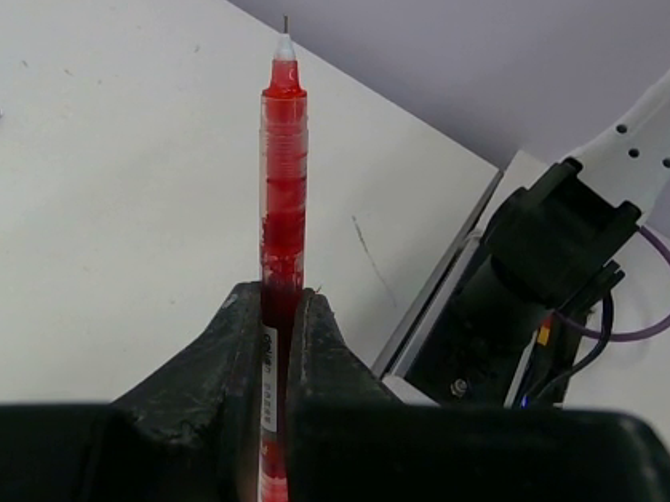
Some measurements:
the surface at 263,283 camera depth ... 14 cm
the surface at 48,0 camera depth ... 62 cm
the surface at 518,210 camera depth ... 42 cm
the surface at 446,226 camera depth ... 60 cm
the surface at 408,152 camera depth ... 66 cm
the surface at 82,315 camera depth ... 39 cm
